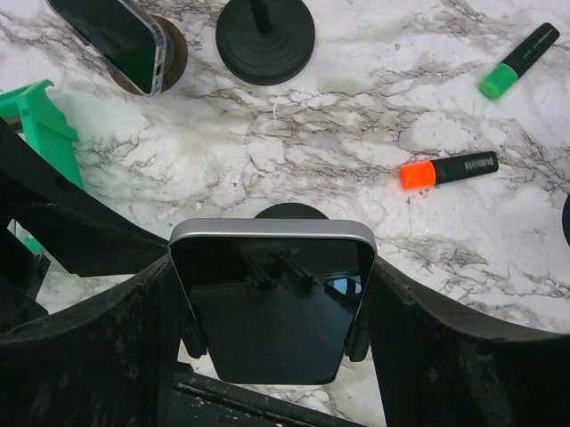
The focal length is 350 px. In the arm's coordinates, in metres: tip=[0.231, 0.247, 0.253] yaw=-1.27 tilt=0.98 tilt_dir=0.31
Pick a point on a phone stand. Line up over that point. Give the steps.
Phone stand: pixel (264, 36)
Where the gripper would land: (274, 261)
Error right in the image ≈ -0.022 m
Error up in the image ≈ 0.241 m
Image right, in the arm's axes = (cos(yaw), sin(yaw)) = (cos(-1.27), sin(-1.27)) = (0.296, -0.955)
Image up, in the arm's axes = (-sin(yaw), cos(yaw)) = (0.955, 0.296)
Move = error right · image right + error up · image up = -0.022 · (0.296, -0.955) + 0.241 · (0.955, 0.296) = (0.224, 0.092) m
Goal = tip + move = (0.231, 0.247) + (0.224, 0.092) = (0.455, 0.339) m
Distance to move = √(0.224² + 0.092²) = 0.242 m
Already lined up (within 0.02 m)? 0.242 ≥ 0.02, so no
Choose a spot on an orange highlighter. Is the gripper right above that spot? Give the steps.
Orange highlighter: pixel (448, 169)
Where the gripper would land: (274, 261)
Error right in the image ≈ 0.172 m
Error up in the image ≈ 0.090 m
Image right, in the arm's axes = (cos(yaw), sin(yaw)) = (cos(-1.27), sin(-1.27)) = (0.296, -0.955)
Image up, in the arm's axes = (-sin(yaw), cos(yaw)) = (0.955, 0.296)
Move = error right · image right + error up · image up = 0.172 · (0.296, -0.955) + 0.090 · (0.955, 0.296) = (0.137, -0.138) m
Goal = tip + move = (0.231, 0.247) + (0.137, -0.138) = (0.368, 0.109) m
Distance to move = √(0.137² + (-0.138)²) = 0.194 m
Lined up (within 0.02 m)? 0.194 ≥ 0.02, so no
